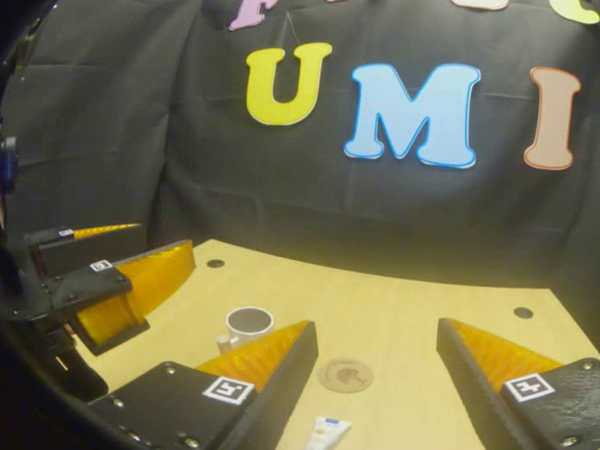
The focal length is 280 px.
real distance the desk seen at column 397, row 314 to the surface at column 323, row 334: 182 millimetres
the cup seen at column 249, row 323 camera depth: 468 millimetres
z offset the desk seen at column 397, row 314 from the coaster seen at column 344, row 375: 173 millimetres
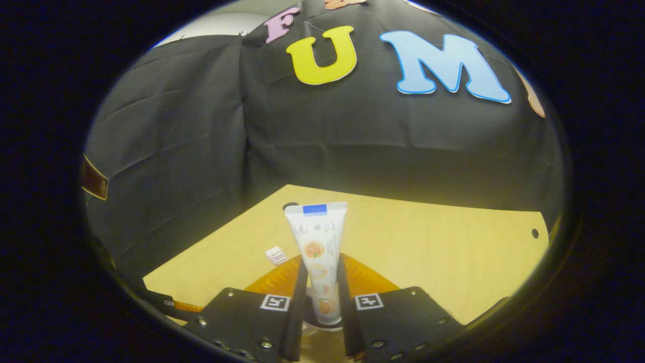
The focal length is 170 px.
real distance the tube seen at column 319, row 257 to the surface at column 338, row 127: 529 millimetres
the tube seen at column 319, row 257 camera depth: 110 millimetres
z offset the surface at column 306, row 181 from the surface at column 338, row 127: 200 millimetres
